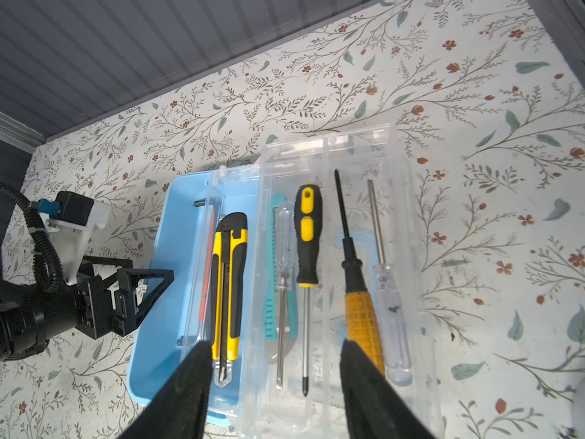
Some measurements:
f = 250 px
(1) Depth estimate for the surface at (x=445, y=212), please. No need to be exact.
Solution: 12 in
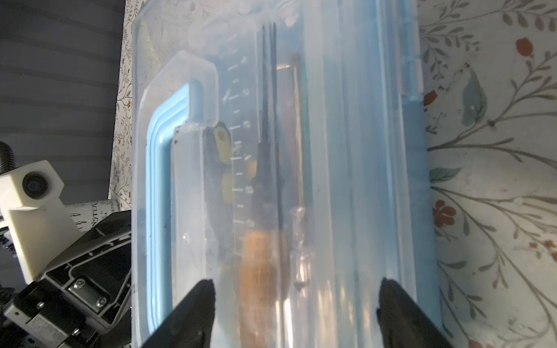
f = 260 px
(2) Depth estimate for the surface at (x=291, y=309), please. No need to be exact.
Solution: 4 in
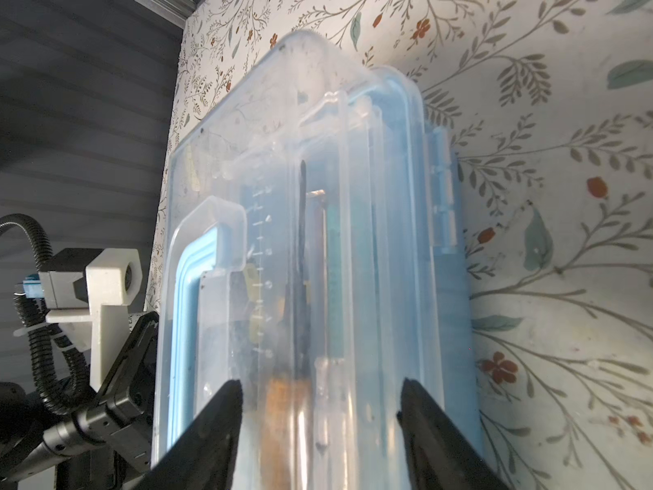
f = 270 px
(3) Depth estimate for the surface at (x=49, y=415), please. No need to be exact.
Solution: 8 in
